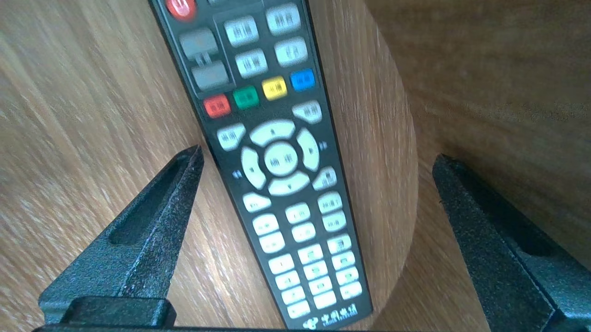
What's the distance from my viewpoint to the spot at (97, 283) (millimetres)?
=> 66 mm.
How far off is the spot at (101, 212) from whoever took this picture (millimetres)?
=> 136 mm.
From this vantage point, how far off is the spot at (353, 142) (millimetres)?
=> 148 mm.
